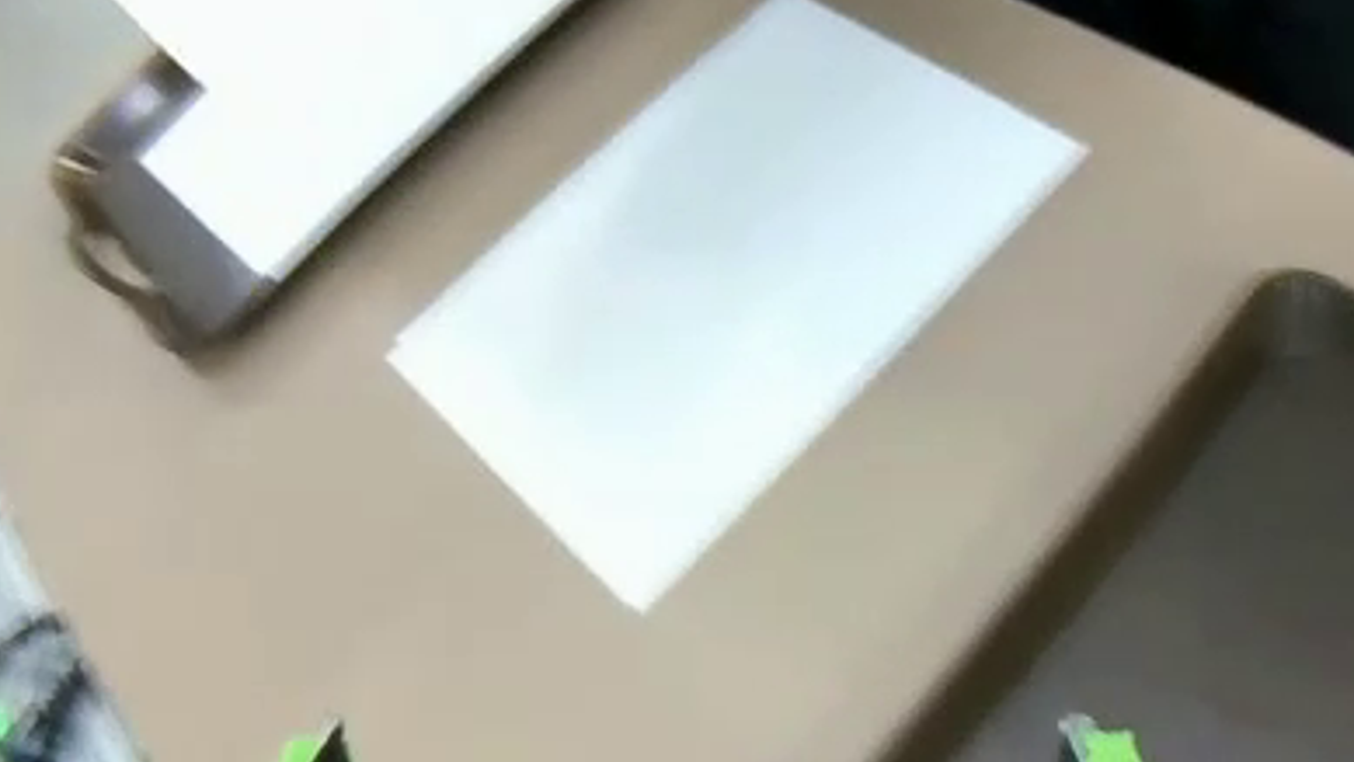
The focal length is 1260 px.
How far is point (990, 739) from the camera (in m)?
0.452
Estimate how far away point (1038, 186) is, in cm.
57.5
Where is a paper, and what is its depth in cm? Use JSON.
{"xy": [708, 290], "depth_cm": 60.4}
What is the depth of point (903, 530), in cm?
51.2
